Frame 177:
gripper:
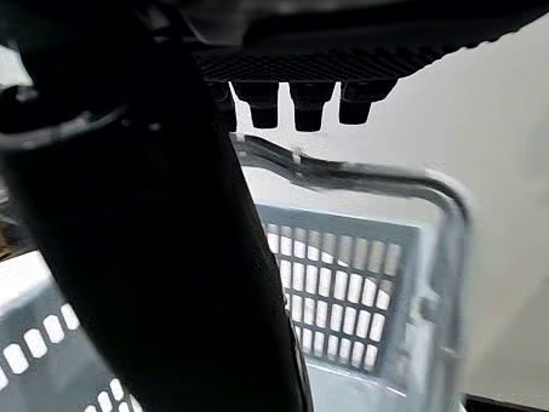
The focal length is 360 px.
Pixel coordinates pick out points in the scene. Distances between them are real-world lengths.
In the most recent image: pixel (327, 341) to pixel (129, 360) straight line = 0.370 m
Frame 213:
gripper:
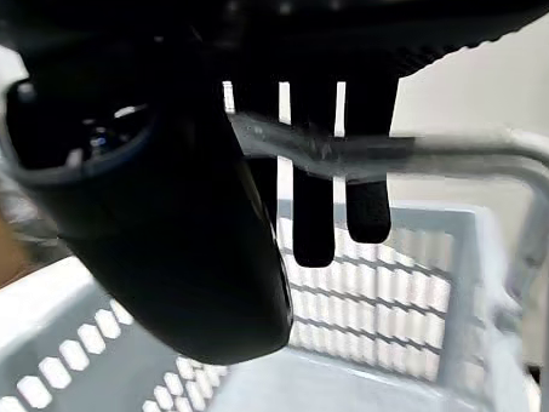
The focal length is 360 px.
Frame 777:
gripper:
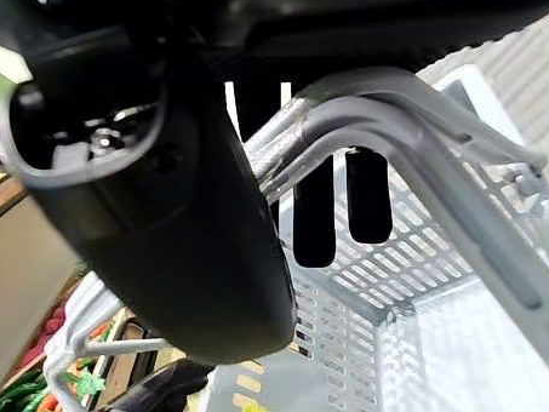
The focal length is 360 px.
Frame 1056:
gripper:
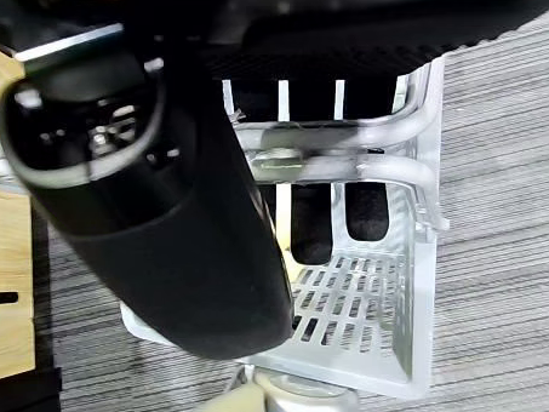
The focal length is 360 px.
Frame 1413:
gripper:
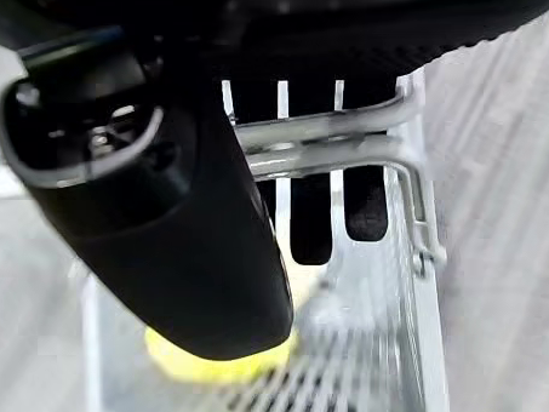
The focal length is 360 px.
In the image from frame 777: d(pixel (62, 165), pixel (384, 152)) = 0.070 m
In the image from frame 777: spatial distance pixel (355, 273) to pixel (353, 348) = 0.078 m
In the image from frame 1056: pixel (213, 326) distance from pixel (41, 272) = 0.736 m
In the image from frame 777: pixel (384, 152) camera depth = 0.092 m
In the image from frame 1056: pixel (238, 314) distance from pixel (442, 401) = 0.584 m
